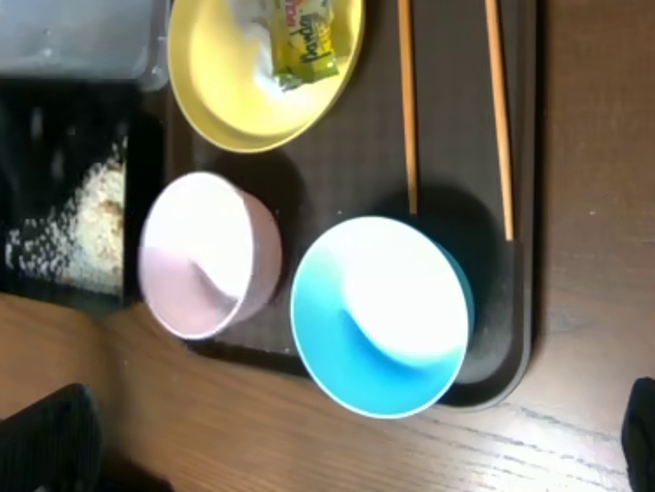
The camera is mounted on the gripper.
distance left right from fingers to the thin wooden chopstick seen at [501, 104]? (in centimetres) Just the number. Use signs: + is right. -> 8.9
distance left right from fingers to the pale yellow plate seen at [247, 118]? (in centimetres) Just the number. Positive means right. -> -8.3
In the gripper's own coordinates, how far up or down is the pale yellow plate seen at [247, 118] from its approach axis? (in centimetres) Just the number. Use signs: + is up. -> -3.9
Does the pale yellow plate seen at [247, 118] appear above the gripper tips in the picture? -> yes
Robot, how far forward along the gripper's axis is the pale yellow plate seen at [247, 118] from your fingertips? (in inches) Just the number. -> 14.4
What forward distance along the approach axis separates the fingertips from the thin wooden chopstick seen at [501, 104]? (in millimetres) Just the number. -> 267
